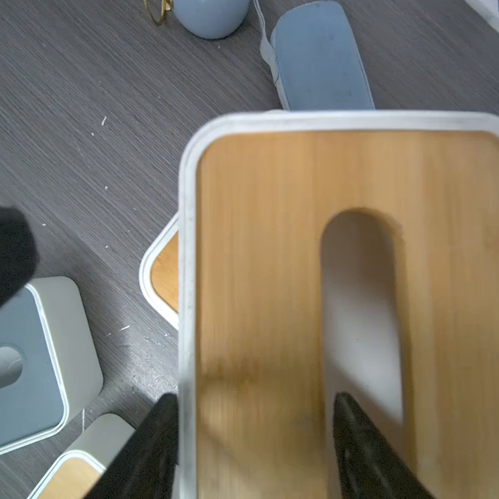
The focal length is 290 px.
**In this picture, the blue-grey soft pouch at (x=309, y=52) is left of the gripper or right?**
right

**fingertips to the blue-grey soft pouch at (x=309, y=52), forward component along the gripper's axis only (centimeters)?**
26.6

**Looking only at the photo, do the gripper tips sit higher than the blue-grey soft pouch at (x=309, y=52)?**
no

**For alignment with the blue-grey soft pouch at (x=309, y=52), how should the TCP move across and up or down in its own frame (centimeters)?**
4.2 to the right; 11.1 up

